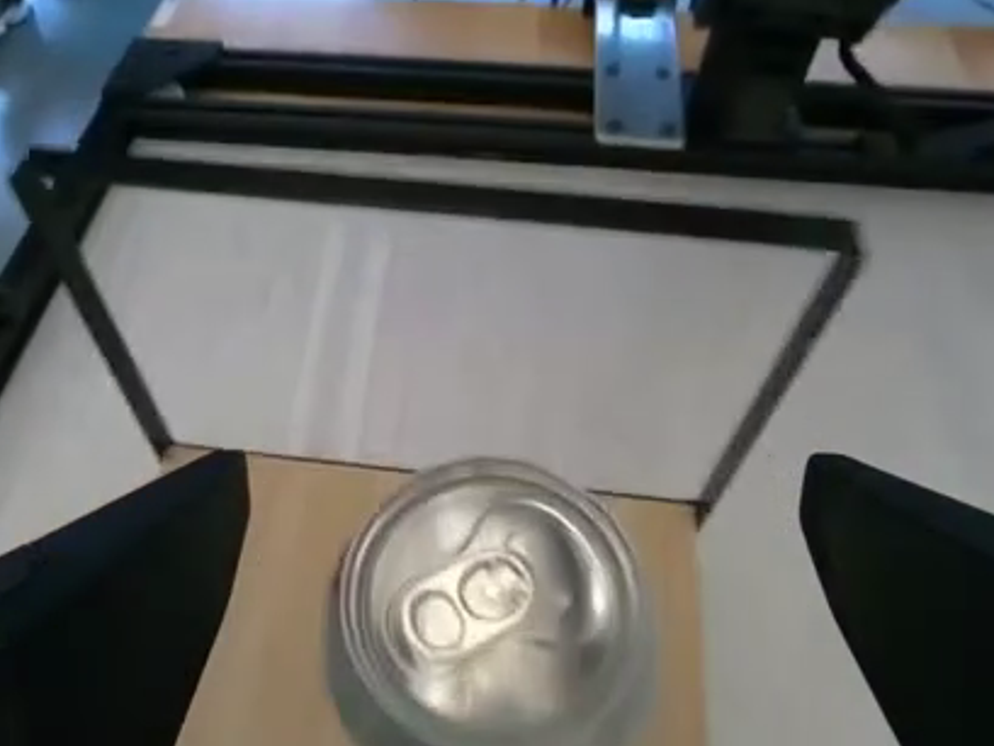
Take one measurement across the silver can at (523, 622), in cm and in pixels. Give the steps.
Physical size ≈ 5.8 cm
Edge pixels: (329, 622), (650, 622)
Size in the image = 650 - 329 = 321 px
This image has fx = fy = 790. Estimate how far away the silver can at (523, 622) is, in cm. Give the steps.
Depth = focal length * physical size / size in the image = 790 * 5.8 / 321 = 14.3 cm
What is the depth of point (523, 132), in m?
0.448
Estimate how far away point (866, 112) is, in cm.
44.2
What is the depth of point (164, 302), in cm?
39.3
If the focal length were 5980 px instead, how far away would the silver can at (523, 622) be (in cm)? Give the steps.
Depth = focal length * physical size / size in the image = 5980 * 5.8 / 321 = 108.0 cm
